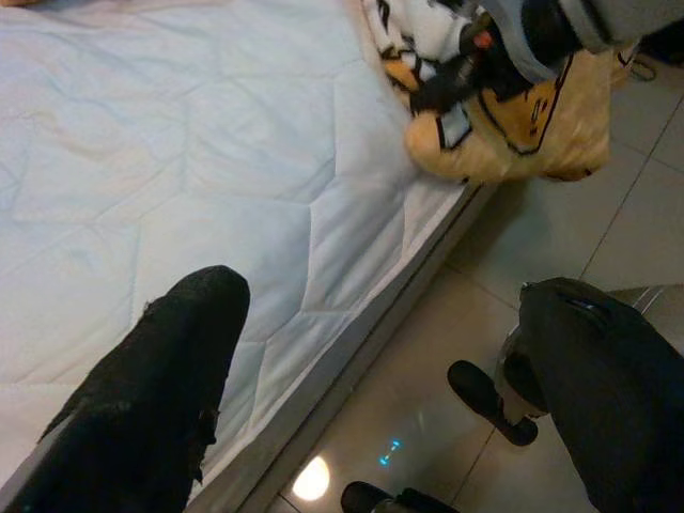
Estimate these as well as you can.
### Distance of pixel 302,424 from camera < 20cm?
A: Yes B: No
B

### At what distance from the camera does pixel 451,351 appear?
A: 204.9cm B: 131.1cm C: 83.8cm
C

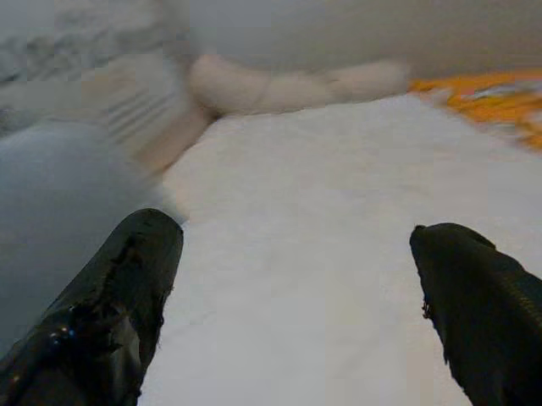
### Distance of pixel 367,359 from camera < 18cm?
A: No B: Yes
A

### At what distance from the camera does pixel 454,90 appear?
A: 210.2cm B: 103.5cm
B

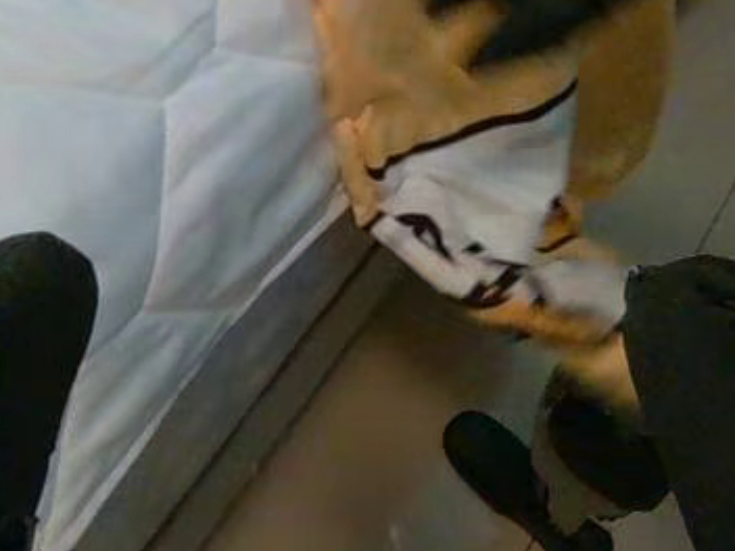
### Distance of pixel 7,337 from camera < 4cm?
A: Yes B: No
B

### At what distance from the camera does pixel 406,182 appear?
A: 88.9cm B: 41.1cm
B

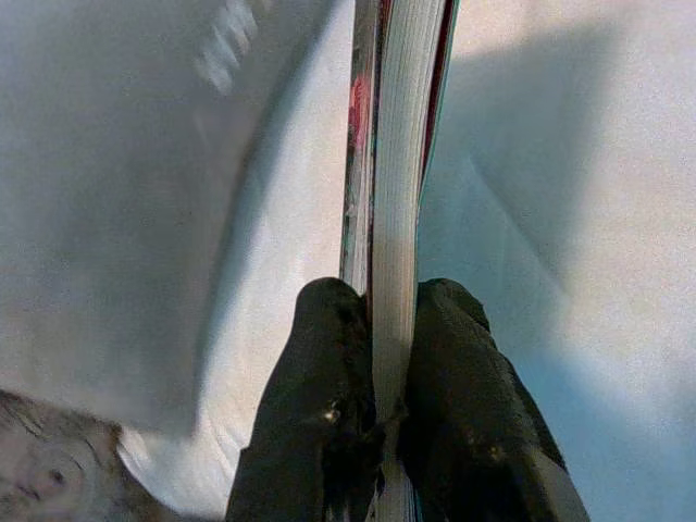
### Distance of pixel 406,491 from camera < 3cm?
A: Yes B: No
B

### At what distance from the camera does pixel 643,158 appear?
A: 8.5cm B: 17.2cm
B

